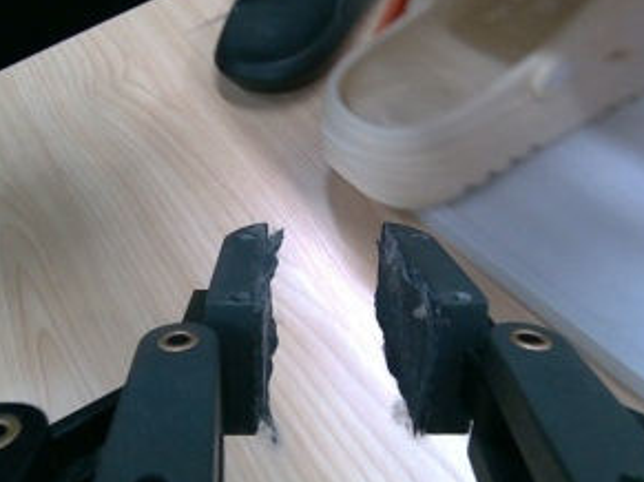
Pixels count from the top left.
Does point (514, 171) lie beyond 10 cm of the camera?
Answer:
yes
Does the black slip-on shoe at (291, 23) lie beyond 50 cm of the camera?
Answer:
no
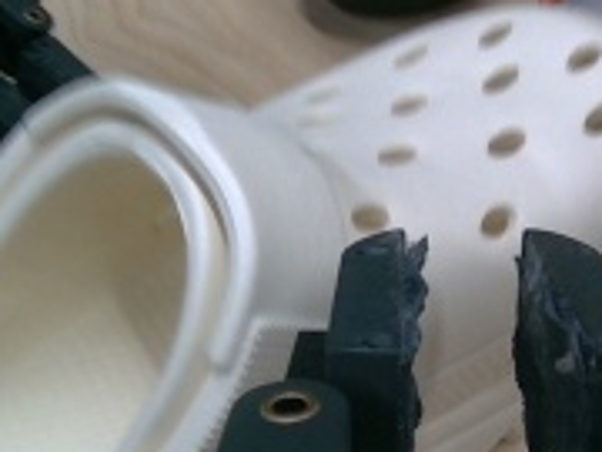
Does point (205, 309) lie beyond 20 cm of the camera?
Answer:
no
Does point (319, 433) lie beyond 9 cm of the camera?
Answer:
no
